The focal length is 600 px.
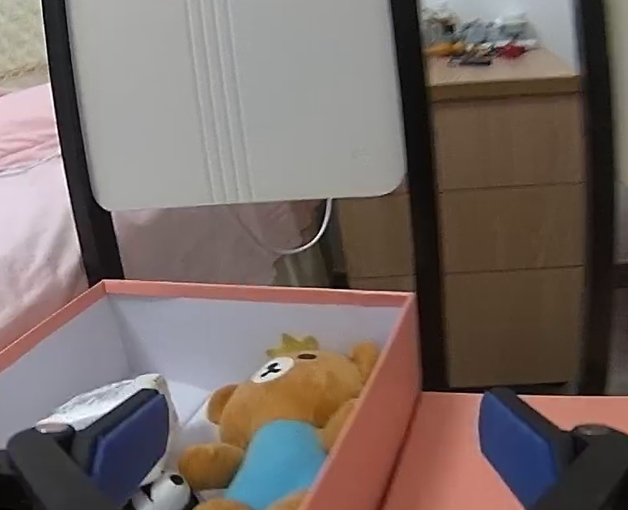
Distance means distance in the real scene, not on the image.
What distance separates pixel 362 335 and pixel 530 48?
88.3cm

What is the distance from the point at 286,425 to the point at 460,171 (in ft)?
2.032

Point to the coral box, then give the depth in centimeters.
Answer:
(379, 421), 35.6 centimeters

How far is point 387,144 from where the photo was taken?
44.9cm

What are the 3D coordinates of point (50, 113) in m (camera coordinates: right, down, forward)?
(-0.473, -0.253, 0.993)

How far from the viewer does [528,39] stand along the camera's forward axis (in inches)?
45.43

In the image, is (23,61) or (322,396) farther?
(23,61)

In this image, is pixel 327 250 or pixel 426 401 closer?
pixel 426 401

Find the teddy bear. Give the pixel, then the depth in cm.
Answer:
(277, 418), 39.9 cm

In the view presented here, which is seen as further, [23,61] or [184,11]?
[23,61]

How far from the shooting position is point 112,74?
0.499 meters

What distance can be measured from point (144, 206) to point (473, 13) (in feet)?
3.095

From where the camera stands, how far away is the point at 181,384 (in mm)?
568

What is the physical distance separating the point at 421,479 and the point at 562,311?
2.304 feet

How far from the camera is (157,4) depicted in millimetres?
466

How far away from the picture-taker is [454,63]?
1.011 m

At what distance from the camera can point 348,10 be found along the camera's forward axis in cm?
42.4

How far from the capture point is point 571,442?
9.5cm

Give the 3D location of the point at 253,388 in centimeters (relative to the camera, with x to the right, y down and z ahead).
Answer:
(-4.3, 9.6, 42.7)
